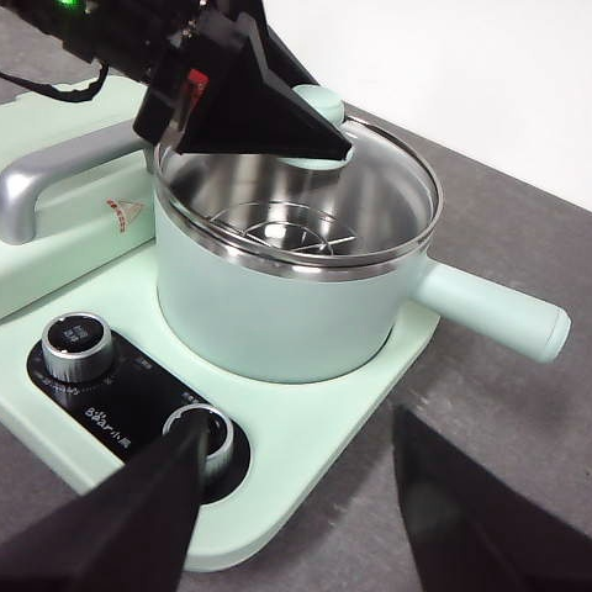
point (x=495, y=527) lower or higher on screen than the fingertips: lower
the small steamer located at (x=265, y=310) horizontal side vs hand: left
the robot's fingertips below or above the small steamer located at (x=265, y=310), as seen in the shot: below
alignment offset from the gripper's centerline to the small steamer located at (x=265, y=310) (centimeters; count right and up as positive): (-1.7, -3.3)
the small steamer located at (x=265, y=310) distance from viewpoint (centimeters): 27.1
